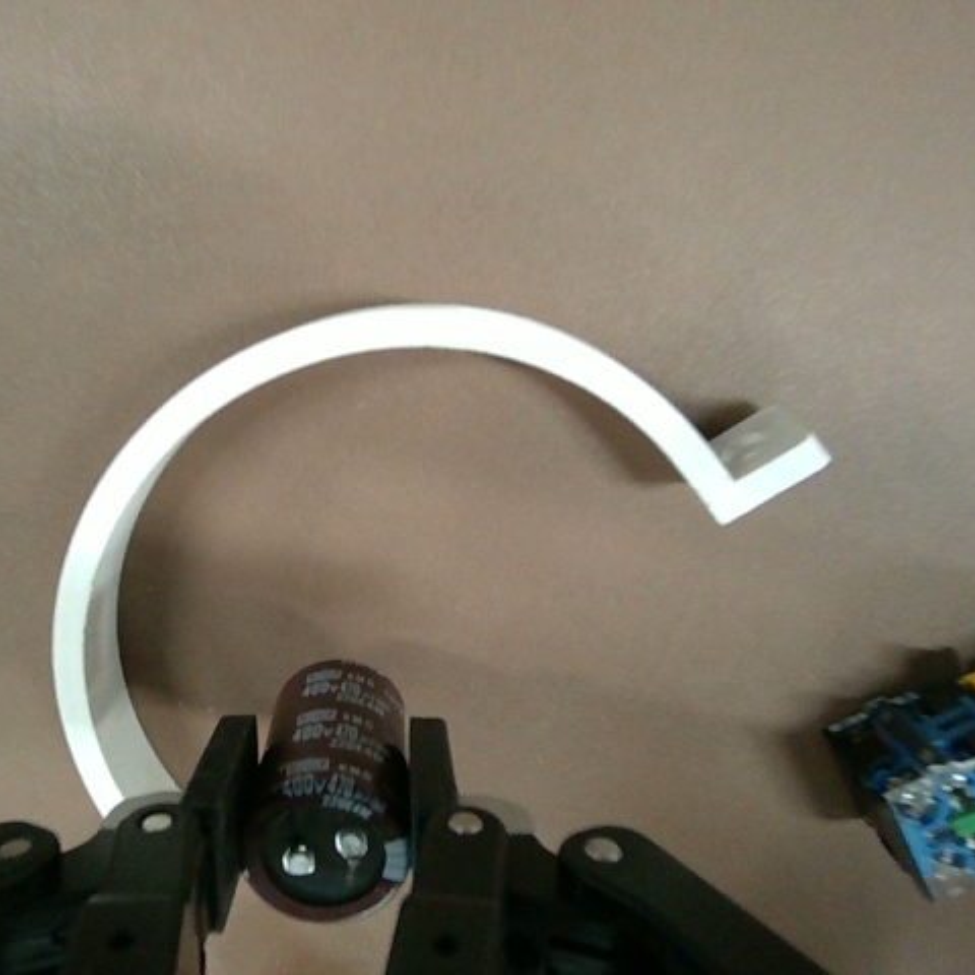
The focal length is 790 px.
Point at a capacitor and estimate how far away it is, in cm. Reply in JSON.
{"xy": [326, 841], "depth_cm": 13.0}
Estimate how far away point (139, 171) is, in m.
0.164
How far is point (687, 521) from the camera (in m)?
0.184
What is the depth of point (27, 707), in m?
0.197
